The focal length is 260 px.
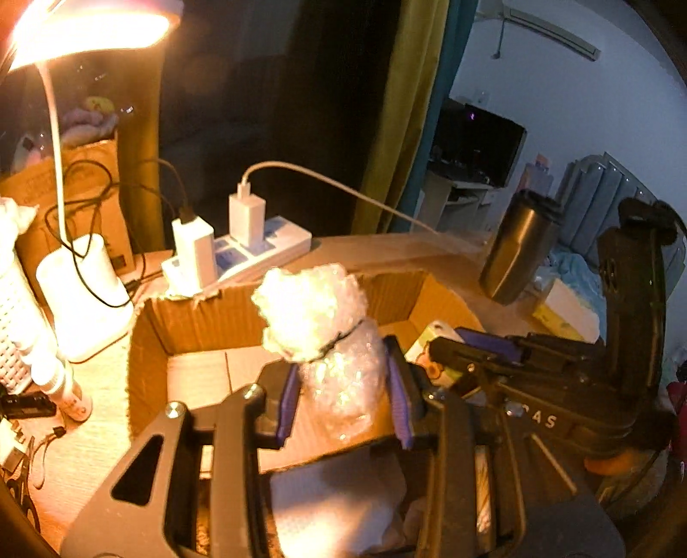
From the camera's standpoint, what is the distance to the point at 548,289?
0.328 m

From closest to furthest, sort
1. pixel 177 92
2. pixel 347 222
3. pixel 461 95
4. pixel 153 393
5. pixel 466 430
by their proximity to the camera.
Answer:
1. pixel 466 430
2. pixel 153 393
3. pixel 177 92
4. pixel 347 222
5. pixel 461 95

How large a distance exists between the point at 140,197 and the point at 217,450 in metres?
0.381

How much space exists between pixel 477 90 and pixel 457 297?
196.8 cm

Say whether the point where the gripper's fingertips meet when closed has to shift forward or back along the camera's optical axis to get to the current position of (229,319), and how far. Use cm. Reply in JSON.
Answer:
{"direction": "forward", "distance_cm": 6.3}

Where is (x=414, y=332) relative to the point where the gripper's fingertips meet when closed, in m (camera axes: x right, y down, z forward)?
(0.078, 0.025, 0.141)

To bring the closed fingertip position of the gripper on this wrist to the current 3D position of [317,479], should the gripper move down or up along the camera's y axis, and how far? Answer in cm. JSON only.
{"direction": "down", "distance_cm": 10.3}

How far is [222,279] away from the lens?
0.250 m

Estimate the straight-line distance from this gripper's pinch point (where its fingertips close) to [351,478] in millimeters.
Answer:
111

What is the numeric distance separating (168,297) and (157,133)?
26.1 centimetres

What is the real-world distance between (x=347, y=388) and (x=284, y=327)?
0.031 m

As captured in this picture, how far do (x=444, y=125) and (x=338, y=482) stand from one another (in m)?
1.606

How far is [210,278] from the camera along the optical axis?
0.236m

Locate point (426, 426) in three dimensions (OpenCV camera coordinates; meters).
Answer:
(0.025, 0.044, 0.067)

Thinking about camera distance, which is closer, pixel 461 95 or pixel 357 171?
pixel 357 171

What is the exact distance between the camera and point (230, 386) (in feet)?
0.604

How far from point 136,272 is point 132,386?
213 millimetres

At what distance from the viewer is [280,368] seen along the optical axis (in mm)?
91

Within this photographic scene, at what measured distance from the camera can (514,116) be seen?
130.8cm

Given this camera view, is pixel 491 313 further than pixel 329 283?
Yes

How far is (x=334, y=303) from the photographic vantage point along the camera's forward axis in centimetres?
9.9

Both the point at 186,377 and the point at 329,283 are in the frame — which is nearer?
the point at 329,283

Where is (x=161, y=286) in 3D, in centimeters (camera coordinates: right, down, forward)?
(-20.8, 1.0, 25.2)

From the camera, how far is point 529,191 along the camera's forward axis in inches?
11.36

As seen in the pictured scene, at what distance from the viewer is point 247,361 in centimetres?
20.7

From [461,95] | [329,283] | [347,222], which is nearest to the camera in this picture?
[329,283]

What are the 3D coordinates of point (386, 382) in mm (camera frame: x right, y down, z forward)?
(18, 42, 98)
